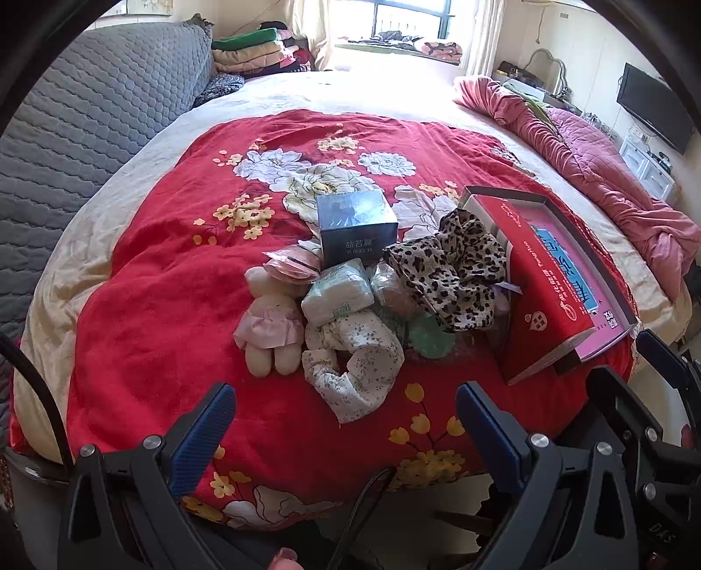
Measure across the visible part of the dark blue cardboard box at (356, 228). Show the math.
True size ≈ 7.2 cm
Edges: (320, 233), (397, 224)
Size in the image = √((397 − 320)² + (233 − 224)²) = 78 px
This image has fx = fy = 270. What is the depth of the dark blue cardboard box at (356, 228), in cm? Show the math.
Depth = focal length × true size ÷ size in the image = 270 × 7.2 ÷ 78 = 24.9 cm
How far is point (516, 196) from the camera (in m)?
0.384
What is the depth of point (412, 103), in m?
0.780
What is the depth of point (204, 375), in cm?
20.8
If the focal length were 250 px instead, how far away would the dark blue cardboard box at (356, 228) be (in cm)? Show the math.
Depth = focal length × true size ÷ size in the image = 250 × 7.2 ÷ 78 = 23.1 cm
